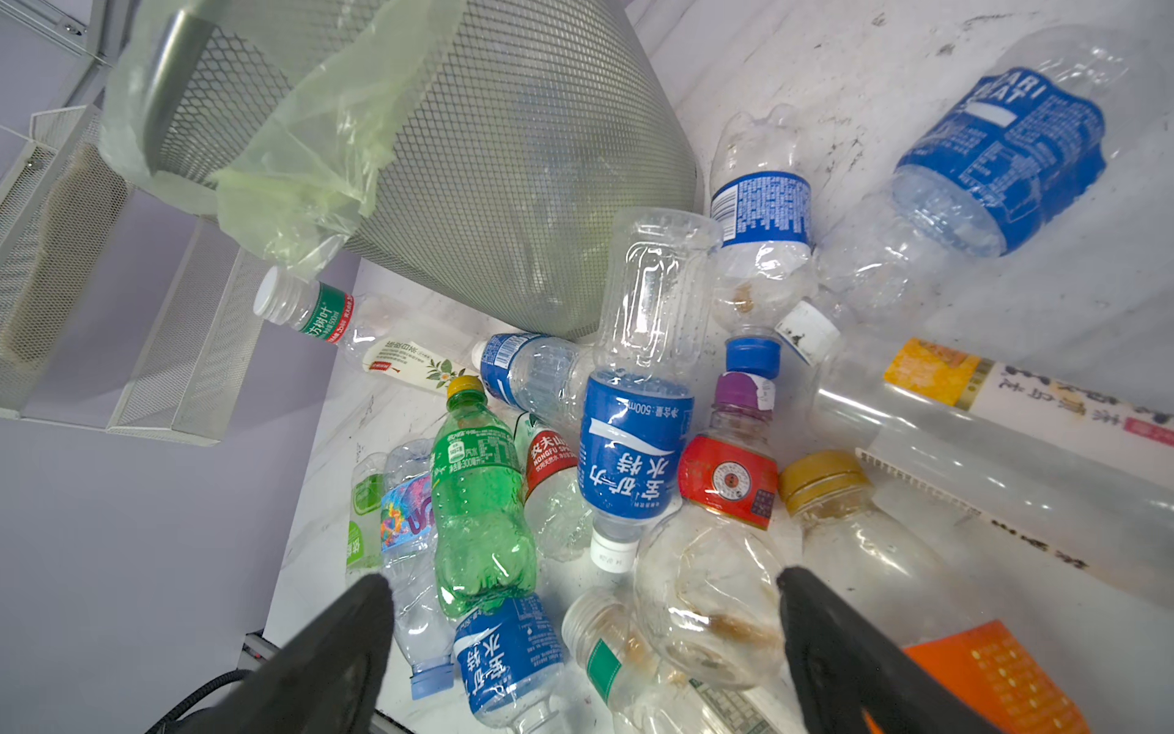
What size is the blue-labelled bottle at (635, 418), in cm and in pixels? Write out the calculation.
Actual span ≈ 21.2 cm
Edges: (611, 571), (670, 210)
Apparent span = √((670 − 611)² + (571 − 210)²) = 366 px
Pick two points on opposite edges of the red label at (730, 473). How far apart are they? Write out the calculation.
Actual span ≈ 3.1 cm
Edges: (718, 509), (739, 448)
Apparent span = √((739 − 718)² + (509 − 448)²) = 65 px
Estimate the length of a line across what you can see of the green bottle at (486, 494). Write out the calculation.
Actual span ≈ 5.9 cm
Edges: (432, 499), (522, 492)
Apparent span = √((522 − 432)² + (499 − 492)²) = 90 px
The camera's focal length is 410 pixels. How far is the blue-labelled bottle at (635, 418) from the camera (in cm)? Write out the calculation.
Distance = focal length × actual span / apparent span = 410 × 21.2 / 366 = 23.7 cm
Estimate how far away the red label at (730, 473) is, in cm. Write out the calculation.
Distance = focal length × actual span / apparent span = 410 × 3.1 / 65 = 19.6 cm
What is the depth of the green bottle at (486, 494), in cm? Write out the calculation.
Distance = focal length × actual span / apparent span = 410 × 5.9 / 90 = 26.9 cm
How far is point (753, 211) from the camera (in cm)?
24.7
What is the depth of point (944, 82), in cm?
25.2
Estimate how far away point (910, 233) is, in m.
0.19
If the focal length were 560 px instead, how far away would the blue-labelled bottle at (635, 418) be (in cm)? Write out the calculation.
Distance = focal length × actual span / apparent span = 560 × 21.2 / 366 = 32.4 cm
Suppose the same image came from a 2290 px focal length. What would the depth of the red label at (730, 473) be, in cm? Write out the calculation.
Distance = focal length × actual span / apparent span = 2290 × 3.1 / 65 = 109.2 cm
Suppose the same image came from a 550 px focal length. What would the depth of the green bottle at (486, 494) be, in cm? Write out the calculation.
Distance = focal length × actual span / apparent span = 550 × 5.9 / 90 = 36.1 cm
